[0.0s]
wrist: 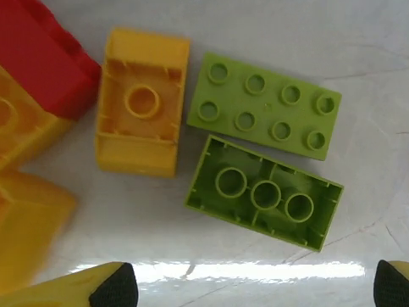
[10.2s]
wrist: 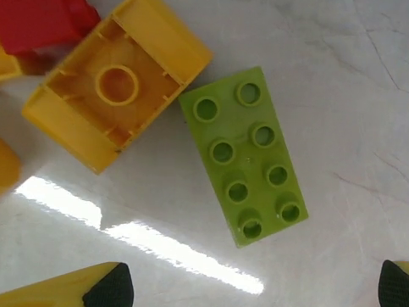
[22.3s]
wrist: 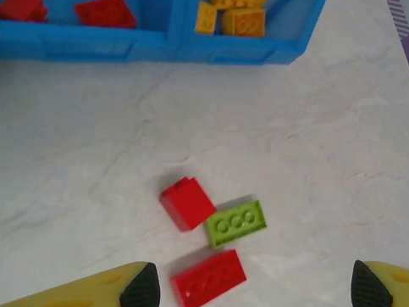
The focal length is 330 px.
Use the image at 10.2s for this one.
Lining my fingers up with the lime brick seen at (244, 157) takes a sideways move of 3 millimeters to the left.
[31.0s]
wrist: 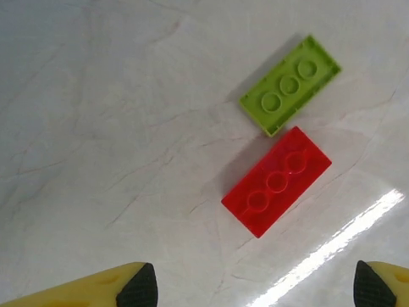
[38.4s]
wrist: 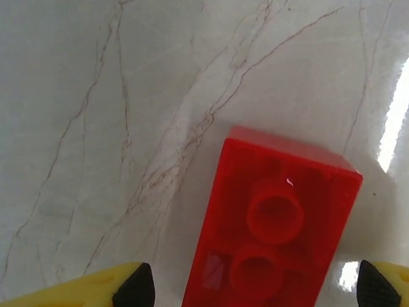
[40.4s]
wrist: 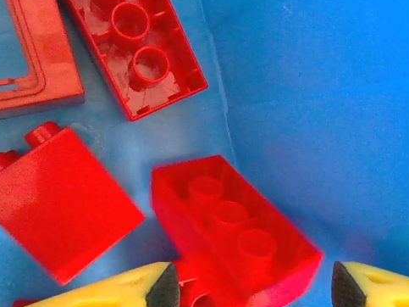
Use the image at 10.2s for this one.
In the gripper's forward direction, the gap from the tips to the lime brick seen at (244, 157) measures 42 millimeters.
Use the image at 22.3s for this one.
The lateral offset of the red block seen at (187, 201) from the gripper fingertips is 59 millimeters to the left.
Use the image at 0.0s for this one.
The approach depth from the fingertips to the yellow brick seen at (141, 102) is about 61 millimeters.
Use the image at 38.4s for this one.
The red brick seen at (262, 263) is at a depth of 81 millimeters.
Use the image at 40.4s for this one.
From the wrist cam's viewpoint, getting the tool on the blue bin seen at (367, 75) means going up.
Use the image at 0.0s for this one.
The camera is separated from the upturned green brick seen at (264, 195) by 146 millimeters.
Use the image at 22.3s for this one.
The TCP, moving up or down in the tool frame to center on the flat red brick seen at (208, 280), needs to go 162 millimeters down.
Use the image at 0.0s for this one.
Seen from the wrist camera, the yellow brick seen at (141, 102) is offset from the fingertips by 45 millimeters to the left.
